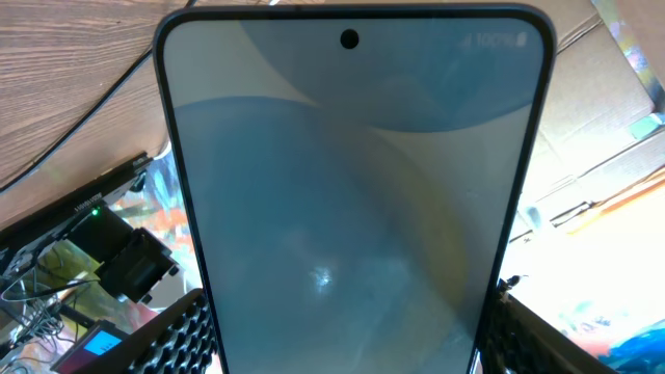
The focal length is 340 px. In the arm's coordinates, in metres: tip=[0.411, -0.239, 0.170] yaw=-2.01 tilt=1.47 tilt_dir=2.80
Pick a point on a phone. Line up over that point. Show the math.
Phone: pixel (348, 197)
Spot straight below the gripper: above the picture
Error right in the picture ≈ 0.028 m
Error up in the picture ≈ 0.010 m (measured parallel to the ground, though from here the point appears below the landing spot)
Picture right, in the arm's axes = (cos(yaw), sin(yaw)) = (cos(-2.01), sin(-2.01)) = (-0.425, -0.905)
Picture up, in the arm's axes = (-sin(yaw), cos(yaw)) = (0.905, -0.425)
Move = error right × picture right + error up × picture up = 0.028 × (-0.425, -0.905) + 0.010 × (0.905, -0.425) = (-0.003, -0.030) m
New position = tip + move = (0.411, -0.239) + (-0.003, -0.030) = (0.408, -0.269) m
Length of the move = √((-0.003)² + (-0.030)²) = 0.030 m
Lined up to begin with (within 0.02 m)? 0.030 ≥ 0.02, so no
